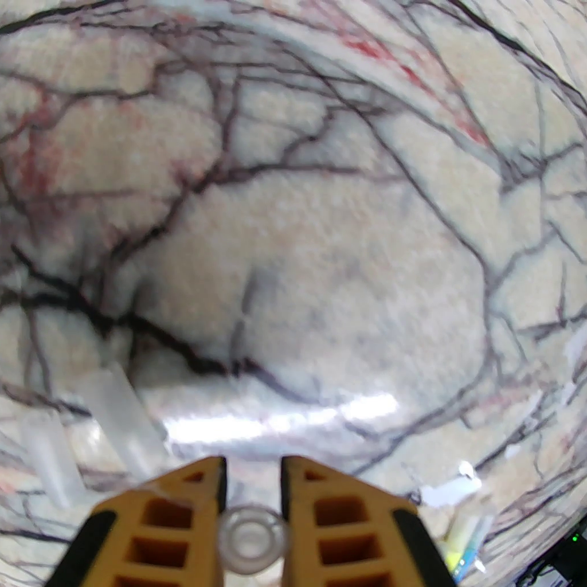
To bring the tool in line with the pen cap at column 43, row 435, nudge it left.
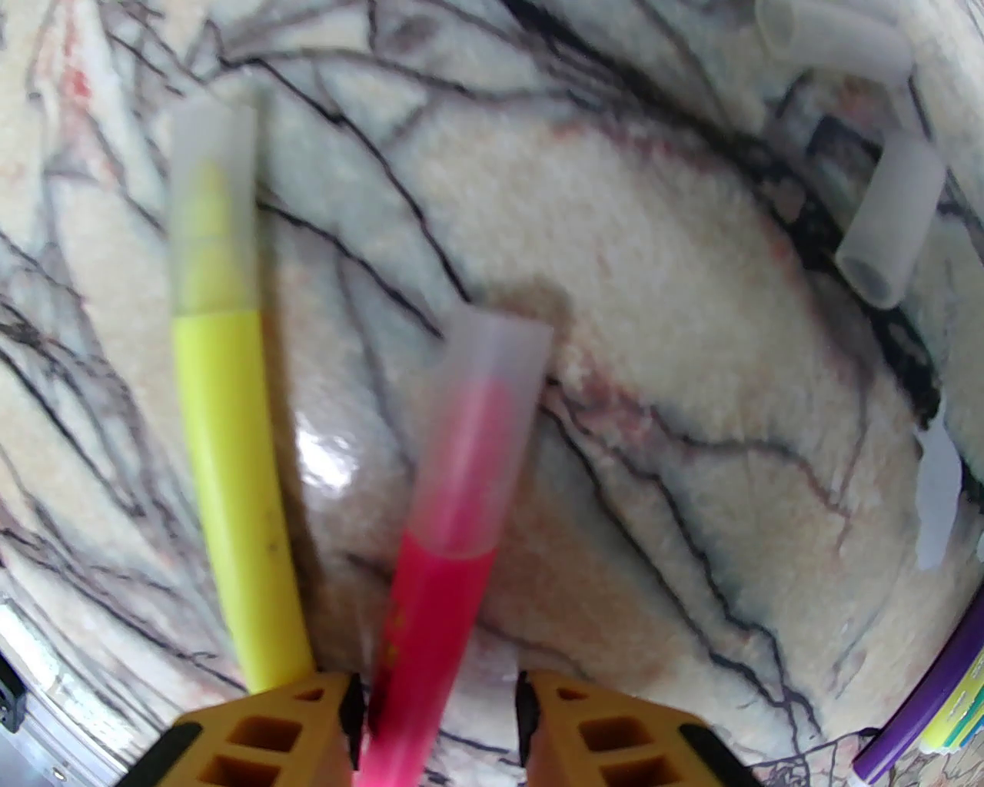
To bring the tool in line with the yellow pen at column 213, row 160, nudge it left.
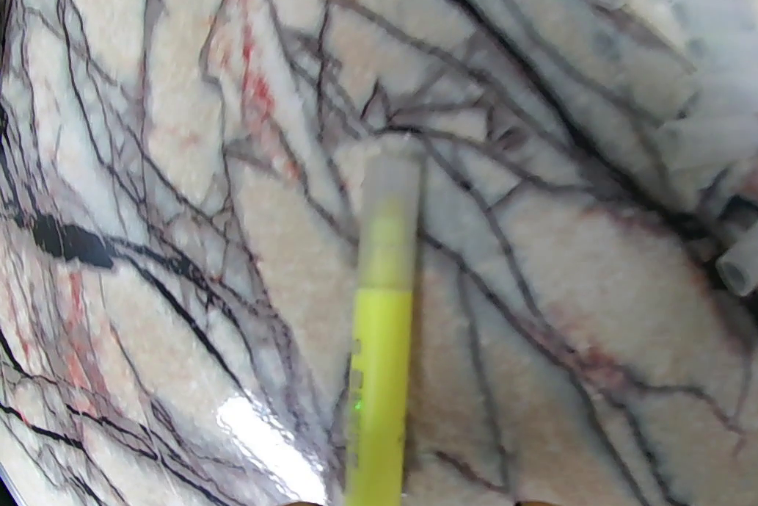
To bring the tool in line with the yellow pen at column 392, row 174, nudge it left.
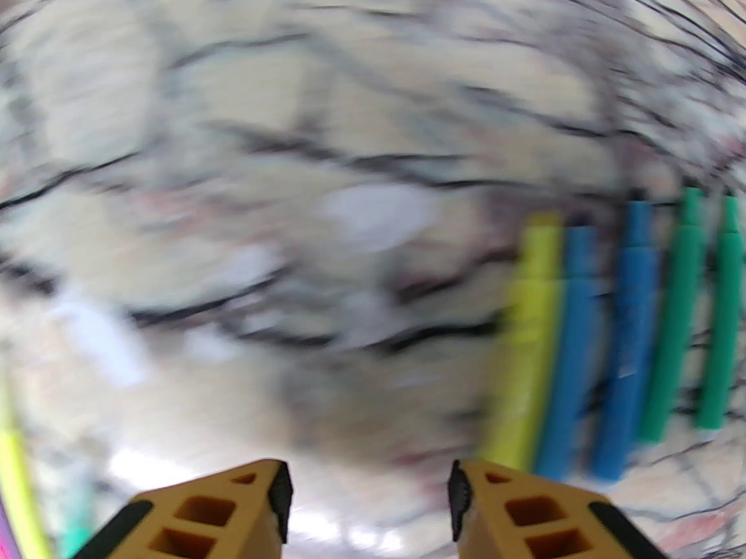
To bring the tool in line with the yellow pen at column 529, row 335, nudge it right.
